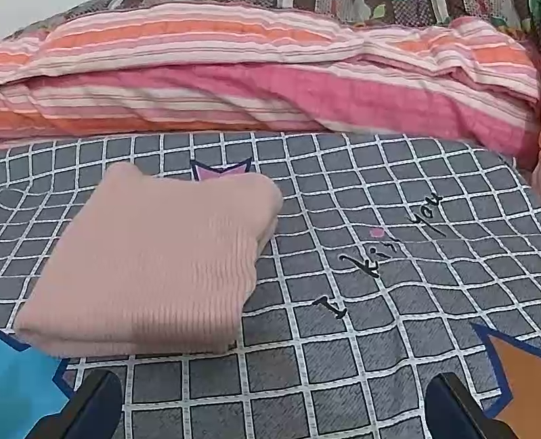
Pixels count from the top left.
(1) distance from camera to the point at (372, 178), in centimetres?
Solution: 51.9 cm.
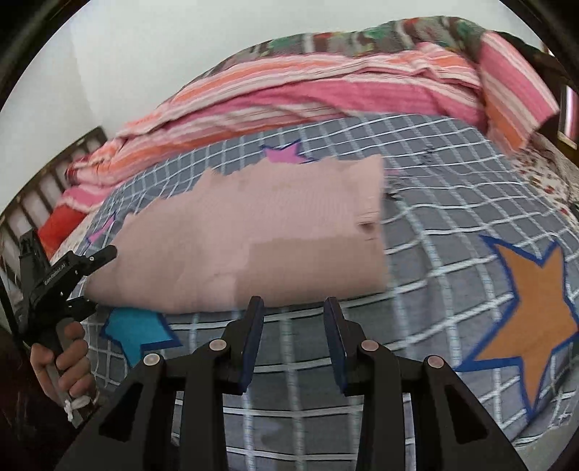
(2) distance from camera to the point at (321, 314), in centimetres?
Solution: 15.5 cm.
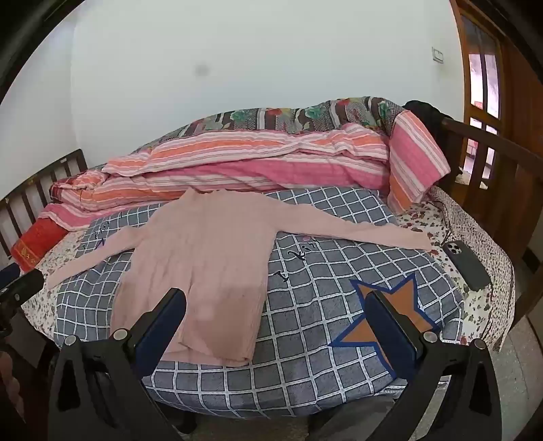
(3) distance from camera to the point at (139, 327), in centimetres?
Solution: 6.7 cm.
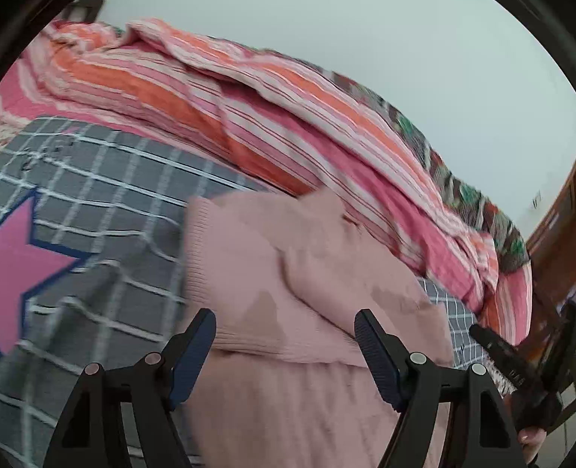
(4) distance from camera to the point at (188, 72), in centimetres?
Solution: 25.0 cm.
